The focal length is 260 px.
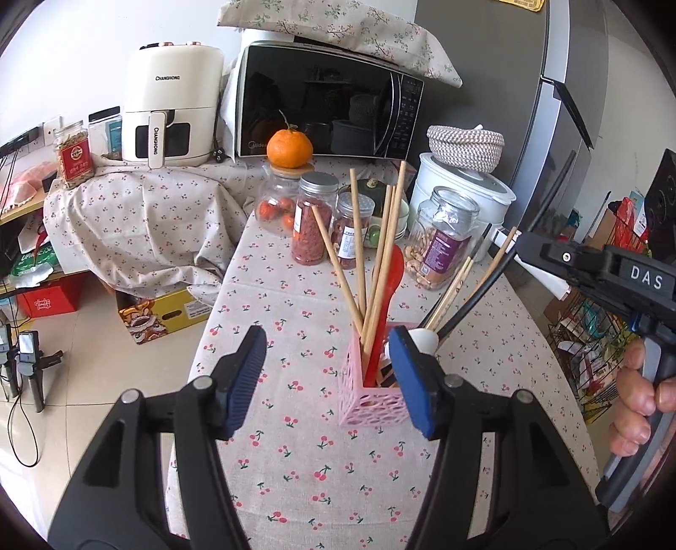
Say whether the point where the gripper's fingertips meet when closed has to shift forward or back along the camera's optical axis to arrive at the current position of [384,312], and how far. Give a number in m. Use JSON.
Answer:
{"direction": "forward", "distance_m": 0.080}

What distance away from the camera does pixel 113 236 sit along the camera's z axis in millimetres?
424

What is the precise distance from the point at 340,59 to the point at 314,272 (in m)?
0.443

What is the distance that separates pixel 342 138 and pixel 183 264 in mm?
481

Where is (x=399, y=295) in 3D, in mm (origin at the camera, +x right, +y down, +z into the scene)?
(120, 48, 412)

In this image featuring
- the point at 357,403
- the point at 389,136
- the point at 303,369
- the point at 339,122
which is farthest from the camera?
the point at 389,136

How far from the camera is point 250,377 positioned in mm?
92

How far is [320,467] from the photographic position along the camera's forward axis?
196mm

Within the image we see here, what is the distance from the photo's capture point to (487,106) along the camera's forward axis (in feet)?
1.709

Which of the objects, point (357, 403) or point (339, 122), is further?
point (339, 122)

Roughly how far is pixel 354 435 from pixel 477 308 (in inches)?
12.71

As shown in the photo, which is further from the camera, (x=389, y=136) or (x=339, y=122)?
(x=389, y=136)

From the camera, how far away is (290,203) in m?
0.455

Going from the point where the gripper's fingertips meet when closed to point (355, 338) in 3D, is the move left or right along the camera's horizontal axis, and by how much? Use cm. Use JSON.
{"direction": "right", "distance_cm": 2.5}

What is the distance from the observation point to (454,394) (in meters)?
0.069

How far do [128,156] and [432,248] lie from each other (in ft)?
2.128

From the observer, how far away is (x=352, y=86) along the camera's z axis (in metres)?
0.468

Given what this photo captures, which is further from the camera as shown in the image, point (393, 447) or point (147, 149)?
point (147, 149)

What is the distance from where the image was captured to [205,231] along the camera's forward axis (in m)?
0.543

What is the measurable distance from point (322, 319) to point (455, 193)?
301 mm

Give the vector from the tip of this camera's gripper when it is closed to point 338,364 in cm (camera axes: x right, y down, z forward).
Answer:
(1.4, 8.4, 16.9)

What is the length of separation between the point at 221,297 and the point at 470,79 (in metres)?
0.846

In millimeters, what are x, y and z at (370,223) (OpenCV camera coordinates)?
(77, -75, 451)

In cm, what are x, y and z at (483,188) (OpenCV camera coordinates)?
(28.8, -14.2, 39.9)

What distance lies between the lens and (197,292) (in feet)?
1.915

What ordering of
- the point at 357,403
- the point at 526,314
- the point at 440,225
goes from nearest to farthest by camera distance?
the point at 357,403 < the point at 440,225 < the point at 526,314

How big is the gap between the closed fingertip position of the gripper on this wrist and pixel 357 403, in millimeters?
106
